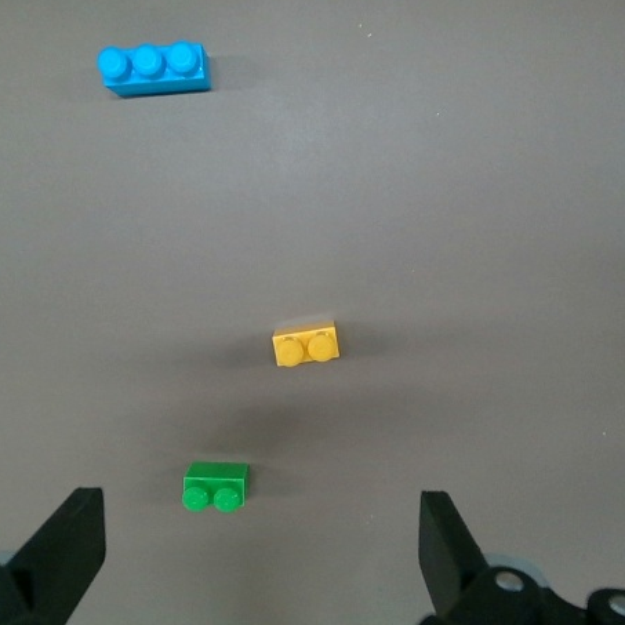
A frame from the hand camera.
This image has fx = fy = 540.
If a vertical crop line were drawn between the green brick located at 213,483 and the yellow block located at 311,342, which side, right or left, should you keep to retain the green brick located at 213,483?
left
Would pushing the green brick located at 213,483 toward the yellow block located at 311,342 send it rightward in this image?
yes
